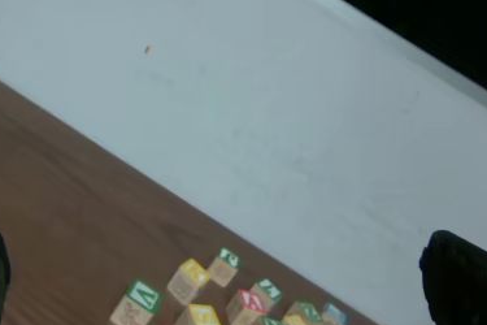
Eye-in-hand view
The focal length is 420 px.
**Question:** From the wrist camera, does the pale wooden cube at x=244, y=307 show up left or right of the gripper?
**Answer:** right

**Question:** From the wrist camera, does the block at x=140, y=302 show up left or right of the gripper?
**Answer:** left

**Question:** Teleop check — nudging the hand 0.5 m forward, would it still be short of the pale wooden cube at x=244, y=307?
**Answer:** No

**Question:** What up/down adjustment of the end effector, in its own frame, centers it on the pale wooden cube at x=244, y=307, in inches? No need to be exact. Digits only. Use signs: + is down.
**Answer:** 12

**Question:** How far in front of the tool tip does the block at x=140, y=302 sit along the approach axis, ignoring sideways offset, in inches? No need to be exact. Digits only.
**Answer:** 7

